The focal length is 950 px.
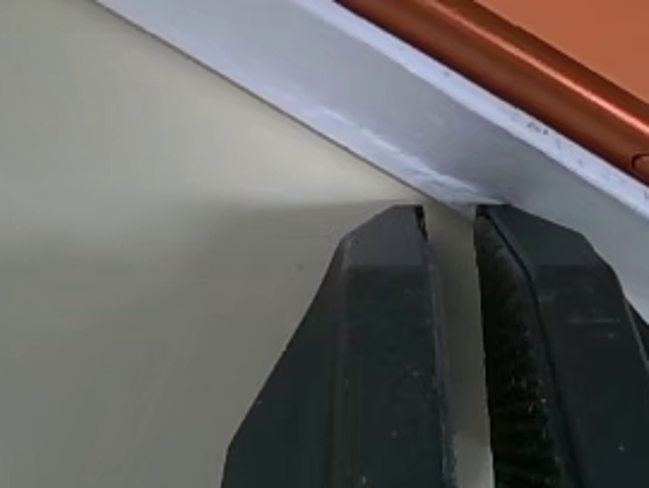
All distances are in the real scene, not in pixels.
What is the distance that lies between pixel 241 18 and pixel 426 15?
19mm

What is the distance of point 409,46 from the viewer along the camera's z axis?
87 mm

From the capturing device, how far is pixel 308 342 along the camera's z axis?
0.073 metres

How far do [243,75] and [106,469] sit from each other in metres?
0.041

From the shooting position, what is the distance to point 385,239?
0.084 m

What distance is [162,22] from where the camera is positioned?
3.88 inches

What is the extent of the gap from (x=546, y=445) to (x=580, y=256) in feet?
0.067

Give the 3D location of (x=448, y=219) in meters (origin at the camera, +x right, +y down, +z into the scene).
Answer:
(0.013, -0.003, 0.103)

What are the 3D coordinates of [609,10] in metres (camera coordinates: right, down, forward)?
(0.028, -0.023, 0.089)

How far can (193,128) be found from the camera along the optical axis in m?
0.102

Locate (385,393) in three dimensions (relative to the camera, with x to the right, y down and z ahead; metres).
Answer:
(0.004, 0.010, 0.065)

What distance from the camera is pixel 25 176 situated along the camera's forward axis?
0.097 meters

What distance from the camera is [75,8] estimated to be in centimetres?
10.2

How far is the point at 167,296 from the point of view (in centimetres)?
9.8

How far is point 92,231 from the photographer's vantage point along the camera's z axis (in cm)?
9.8
